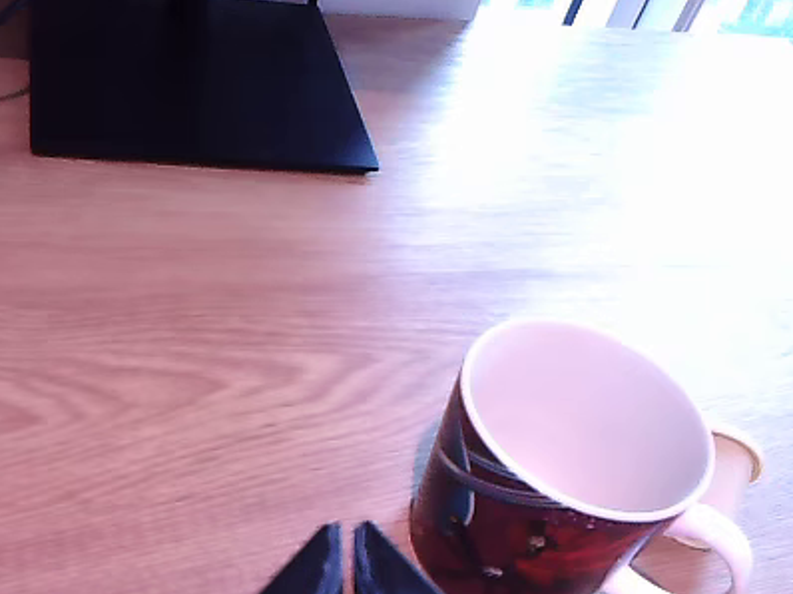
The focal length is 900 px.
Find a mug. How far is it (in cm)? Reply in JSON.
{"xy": [574, 453], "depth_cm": 33.7}
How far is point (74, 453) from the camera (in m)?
0.33
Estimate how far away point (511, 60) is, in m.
0.63
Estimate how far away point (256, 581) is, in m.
0.31
